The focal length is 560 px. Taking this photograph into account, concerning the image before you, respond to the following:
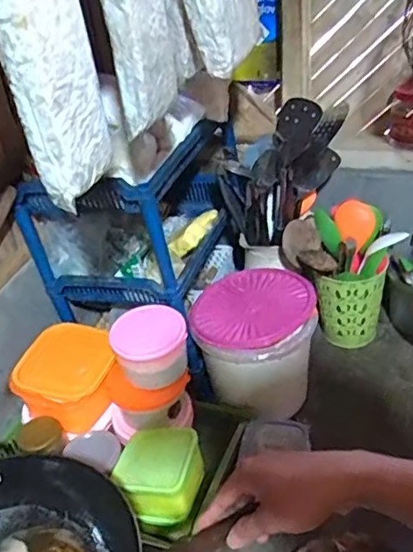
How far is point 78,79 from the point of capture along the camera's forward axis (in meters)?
0.487

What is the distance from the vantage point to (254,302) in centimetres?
93.8

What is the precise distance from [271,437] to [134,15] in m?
0.616

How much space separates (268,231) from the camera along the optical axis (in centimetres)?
104.0

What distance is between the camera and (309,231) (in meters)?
1.001

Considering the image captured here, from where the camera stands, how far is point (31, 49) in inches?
17.14

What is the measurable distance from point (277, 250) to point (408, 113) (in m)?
0.345

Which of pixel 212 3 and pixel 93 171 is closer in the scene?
pixel 93 171

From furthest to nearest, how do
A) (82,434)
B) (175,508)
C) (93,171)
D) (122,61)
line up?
1. (82,434)
2. (175,508)
3. (122,61)
4. (93,171)

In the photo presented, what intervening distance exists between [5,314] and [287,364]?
46.7cm

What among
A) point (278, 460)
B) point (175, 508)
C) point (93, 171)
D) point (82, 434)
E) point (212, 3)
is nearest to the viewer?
point (278, 460)

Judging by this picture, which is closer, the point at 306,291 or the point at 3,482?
the point at 3,482

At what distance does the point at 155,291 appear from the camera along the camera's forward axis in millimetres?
930

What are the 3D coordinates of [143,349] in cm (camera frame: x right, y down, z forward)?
(-9.0, 10.7, 82.0)

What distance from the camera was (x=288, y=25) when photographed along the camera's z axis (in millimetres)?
999

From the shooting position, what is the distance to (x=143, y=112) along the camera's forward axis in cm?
62.8

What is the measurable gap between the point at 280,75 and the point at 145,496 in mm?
798

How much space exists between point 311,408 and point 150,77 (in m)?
0.635

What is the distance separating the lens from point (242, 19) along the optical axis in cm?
74.1

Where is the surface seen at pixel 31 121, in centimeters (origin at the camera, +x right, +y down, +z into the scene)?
(-14.5, -12.8, 47.3)

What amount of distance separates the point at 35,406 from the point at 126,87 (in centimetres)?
53.1

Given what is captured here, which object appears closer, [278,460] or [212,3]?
[278,460]

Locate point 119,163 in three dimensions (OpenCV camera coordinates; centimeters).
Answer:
(-12.6, -16.4, 82.4)
